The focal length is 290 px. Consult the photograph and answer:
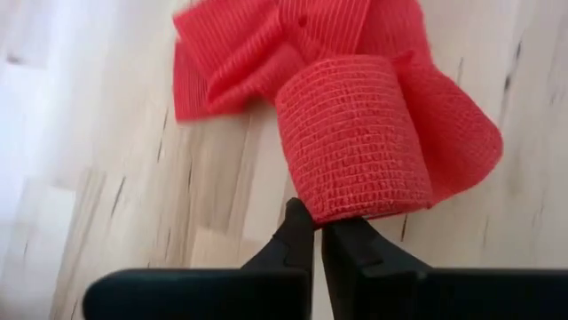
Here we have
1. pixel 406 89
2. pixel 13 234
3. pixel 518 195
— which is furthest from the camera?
pixel 13 234

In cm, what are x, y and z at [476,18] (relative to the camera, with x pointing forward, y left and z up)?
(15.3, -10.2, 7.8)

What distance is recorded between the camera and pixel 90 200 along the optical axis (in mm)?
188

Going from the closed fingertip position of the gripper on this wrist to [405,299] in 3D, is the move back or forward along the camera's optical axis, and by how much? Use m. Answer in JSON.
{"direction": "back", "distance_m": 0.067}

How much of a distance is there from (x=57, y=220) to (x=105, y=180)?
0.045m

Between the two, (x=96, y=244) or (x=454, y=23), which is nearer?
(x=454, y=23)

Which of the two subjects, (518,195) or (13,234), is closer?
(518,195)

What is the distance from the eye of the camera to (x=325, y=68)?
0.103m

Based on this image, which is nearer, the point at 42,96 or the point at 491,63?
the point at 491,63

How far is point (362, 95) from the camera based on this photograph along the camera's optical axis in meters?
0.100

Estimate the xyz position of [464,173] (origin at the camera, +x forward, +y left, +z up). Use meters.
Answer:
(0.125, -0.078, -0.005)

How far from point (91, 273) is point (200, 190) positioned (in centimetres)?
9.1

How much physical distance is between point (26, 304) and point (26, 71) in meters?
0.164

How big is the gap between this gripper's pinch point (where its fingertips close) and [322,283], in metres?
0.065

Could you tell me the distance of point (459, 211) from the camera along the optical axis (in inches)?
5.70

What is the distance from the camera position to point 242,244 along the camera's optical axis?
16.5cm

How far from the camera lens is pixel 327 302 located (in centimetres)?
15.3

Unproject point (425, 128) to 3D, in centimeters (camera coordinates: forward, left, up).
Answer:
(12.3, -6.0, 1.5)

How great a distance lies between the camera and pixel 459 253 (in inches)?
5.62

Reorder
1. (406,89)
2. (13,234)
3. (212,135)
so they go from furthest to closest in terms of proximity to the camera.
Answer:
1. (13,234)
2. (212,135)
3. (406,89)

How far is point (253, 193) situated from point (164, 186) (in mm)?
58

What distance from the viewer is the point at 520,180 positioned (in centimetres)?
14.1

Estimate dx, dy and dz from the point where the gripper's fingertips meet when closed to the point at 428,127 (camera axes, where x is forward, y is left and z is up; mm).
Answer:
(13, -51, 34)

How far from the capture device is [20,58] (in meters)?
0.213

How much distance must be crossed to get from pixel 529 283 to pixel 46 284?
250mm

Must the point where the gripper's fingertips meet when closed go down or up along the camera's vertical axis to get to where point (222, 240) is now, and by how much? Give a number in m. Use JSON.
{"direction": "down", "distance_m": 0.026}

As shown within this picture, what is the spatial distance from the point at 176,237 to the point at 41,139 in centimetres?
12.7
